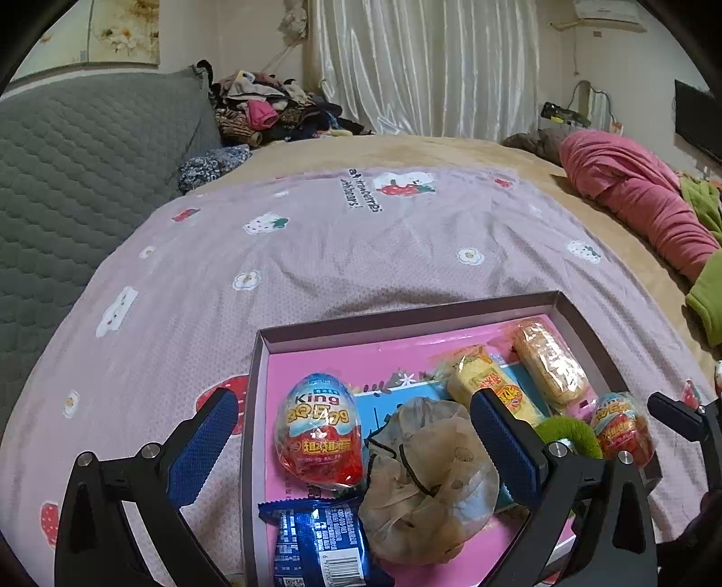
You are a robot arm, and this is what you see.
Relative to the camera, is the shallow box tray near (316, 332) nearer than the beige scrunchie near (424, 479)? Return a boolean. False
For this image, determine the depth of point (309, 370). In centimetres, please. About 22.3 cm.
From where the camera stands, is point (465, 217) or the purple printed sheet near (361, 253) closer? The purple printed sheet near (361, 253).
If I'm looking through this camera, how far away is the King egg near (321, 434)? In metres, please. About 0.143 m.
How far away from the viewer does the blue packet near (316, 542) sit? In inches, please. About 4.4 in.
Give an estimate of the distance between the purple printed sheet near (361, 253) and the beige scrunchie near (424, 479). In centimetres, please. About 26.6 cm.
